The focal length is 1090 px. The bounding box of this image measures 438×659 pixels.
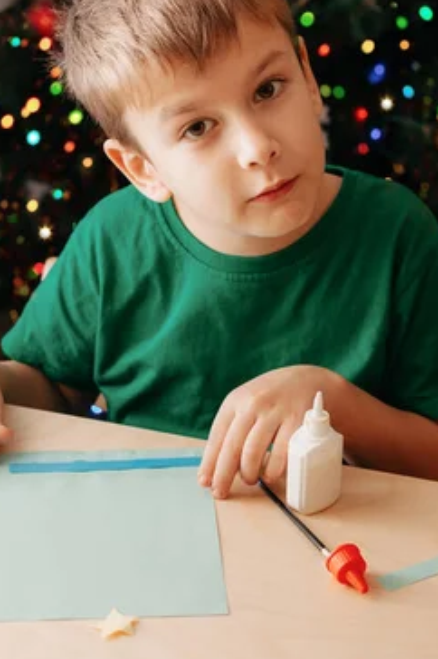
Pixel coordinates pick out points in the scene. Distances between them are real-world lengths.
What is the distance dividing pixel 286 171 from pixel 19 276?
1.25 metres

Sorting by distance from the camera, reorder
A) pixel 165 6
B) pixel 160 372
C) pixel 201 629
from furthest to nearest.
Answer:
pixel 160 372
pixel 165 6
pixel 201 629

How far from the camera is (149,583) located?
0.82m

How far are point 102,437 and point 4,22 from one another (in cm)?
128

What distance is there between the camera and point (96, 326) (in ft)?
4.25

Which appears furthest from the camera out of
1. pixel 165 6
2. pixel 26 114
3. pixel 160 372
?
pixel 26 114

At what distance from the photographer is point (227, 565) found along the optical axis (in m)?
0.84

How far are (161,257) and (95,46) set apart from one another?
27 centimetres

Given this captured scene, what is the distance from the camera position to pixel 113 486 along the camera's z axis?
3.13ft

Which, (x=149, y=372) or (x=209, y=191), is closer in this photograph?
(x=209, y=191)

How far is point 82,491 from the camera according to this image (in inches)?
37.2

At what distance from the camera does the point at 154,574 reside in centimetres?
83

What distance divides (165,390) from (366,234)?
0.95 feet

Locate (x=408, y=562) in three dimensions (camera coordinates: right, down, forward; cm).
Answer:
(14, 18, 84)

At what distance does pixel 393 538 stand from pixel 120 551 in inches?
8.6

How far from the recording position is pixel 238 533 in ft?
2.88

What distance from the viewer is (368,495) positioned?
36.7 inches

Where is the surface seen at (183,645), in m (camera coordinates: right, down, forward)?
(-0.02, 0.22, 0.75)

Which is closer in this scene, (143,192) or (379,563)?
(379,563)

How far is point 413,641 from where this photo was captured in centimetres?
75

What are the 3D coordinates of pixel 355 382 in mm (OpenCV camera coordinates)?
(149, 58, 1196)

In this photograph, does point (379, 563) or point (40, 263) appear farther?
point (40, 263)

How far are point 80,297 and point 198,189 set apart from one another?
11.6 inches
